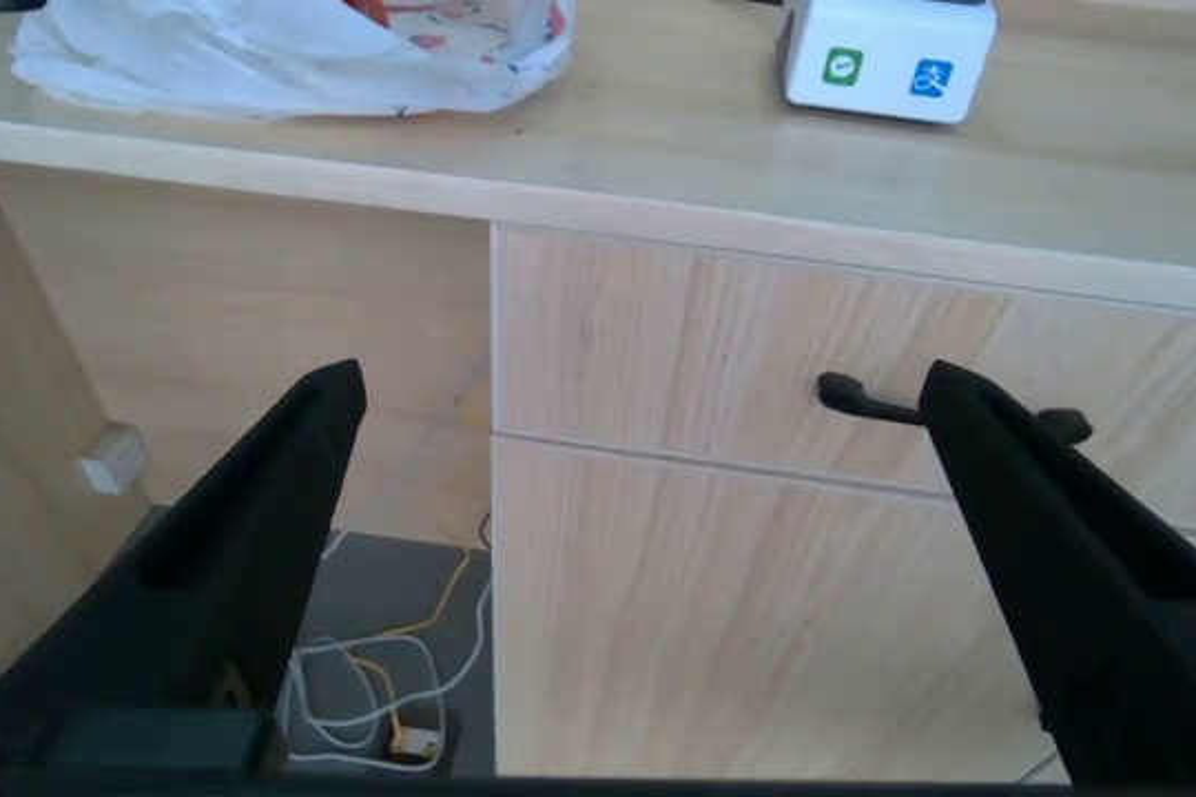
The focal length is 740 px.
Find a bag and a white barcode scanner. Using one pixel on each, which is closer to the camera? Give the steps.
Bag: pixel (244, 58), depth ≈ 30.4 cm
White barcode scanner: pixel (884, 56), depth ≈ 36.2 cm
Depths: 30.4 < 36.2
Answer: bag
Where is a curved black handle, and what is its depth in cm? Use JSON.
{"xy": [844, 397], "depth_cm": 33.3}
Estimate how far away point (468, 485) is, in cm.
116.5
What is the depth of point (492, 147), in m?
0.32
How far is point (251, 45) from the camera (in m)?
0.28
